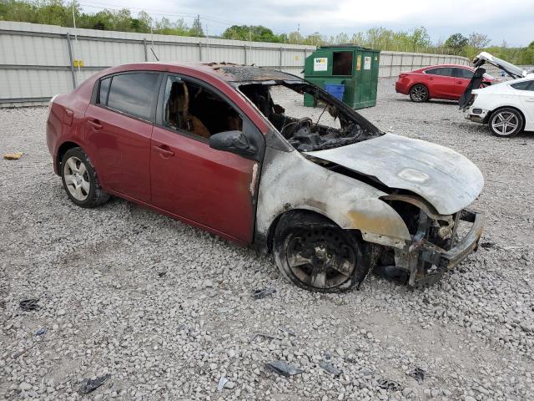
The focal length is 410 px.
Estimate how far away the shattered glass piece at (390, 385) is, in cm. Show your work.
Edge pixels: (377, 382), (400, 387)
Physical span ≈ 13.2 cm
Span in the image = √((400 − 377)² + (387 − 382)²) = 24 px
Distance from the camera = focal length × physical span / span in the image = 410 × 13.2 / 24 = 225.5 cm
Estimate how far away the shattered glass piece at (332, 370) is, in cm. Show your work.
Edge pixels: (319, 361), (340, 374)
Physical span ≈ 14.9 cm
Span in the image = √((340 − 319)² + (374 − 361)²) = 25 px
Distance from the camera = focal length × physical span / span in the image = 410 × 14.9 / 25 = 244.4 cm
